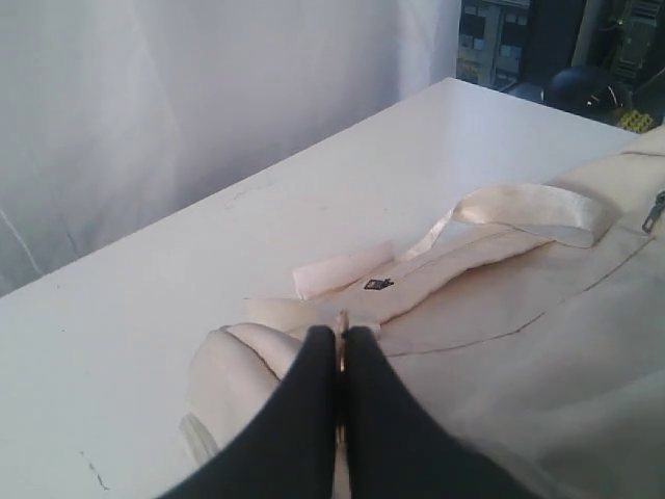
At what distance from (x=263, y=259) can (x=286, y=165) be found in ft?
0.695

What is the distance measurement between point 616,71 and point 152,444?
228.0 cm

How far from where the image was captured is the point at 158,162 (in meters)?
0.629

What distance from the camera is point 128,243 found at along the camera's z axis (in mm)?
596

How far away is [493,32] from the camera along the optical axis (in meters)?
2.187

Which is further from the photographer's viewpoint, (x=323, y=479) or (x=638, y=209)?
(x=638, y=209)

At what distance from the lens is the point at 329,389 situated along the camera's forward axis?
3.57 inches

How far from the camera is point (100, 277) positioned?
547 millimetres

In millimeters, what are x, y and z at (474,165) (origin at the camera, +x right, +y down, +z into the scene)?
(187, -79, 669)

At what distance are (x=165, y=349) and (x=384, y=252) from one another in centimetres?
22.4

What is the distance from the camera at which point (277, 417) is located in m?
0.079

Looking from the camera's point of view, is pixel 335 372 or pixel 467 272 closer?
pixel 335 372

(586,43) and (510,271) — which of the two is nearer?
(510,271)

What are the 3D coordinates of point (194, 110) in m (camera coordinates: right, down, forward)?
(-0.169, -0.144, 0.639)

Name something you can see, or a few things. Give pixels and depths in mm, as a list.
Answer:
- cream webbing handle (540, 203): 427 mm

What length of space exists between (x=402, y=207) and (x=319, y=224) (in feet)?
0.331

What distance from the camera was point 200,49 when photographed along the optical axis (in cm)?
61.2

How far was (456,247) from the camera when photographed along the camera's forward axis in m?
0.452
